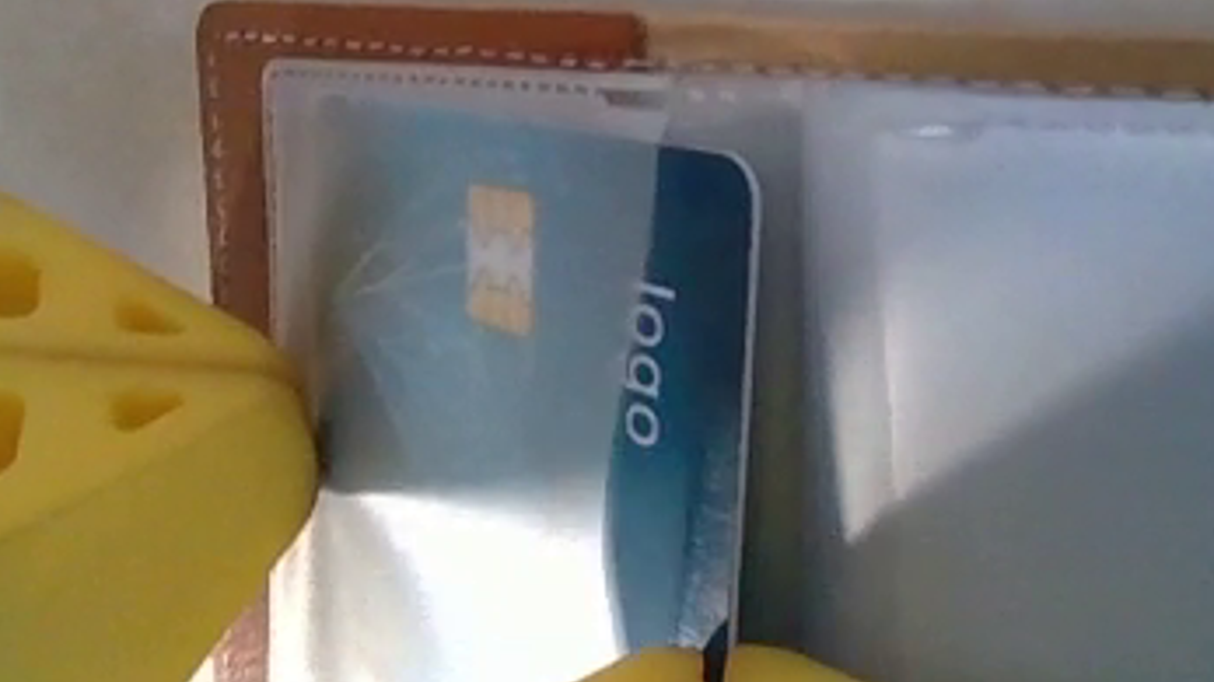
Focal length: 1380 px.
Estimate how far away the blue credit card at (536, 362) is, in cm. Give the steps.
Real span ≈ 4.5 cm
Endpoints: (525, 652), (546, 127)
Apparent span = √((546 - 525)² + (652 - 127)²) = 525 px
Distance = focal length × real span / apparent span = 1380 × 4.5 / 525 = 11.8 cm
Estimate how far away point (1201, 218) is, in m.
0.077
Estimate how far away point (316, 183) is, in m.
0.129
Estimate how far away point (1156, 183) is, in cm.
7.9
